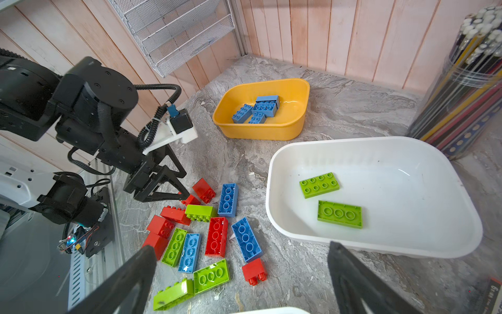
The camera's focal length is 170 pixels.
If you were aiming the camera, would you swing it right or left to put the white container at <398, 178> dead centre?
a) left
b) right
b)

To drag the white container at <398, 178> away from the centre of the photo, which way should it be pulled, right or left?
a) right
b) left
a)

